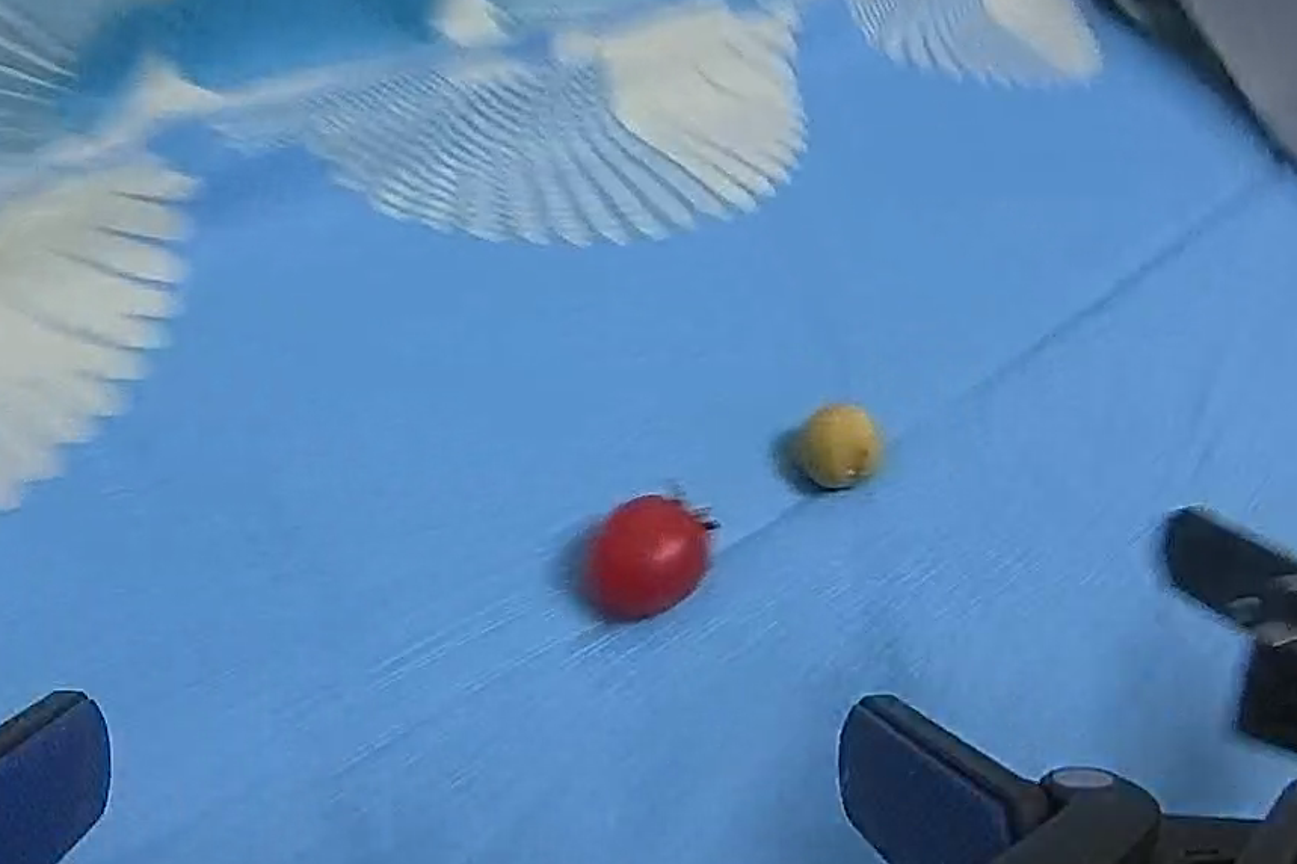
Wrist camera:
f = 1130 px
(1) Is the small red fruit at (643, 553) less than 14 mm in width? (Y/N)
Solution: N
(2) the spot where the small yellow fruit at (837, 446) is: what camera-relative move (left/right, up/down, forward/back) gets the small red fruit at (643, 553) there? Report lengths in millimetres.
Solution: right: 65 mm / up: 27 mm / forward: 40 mm
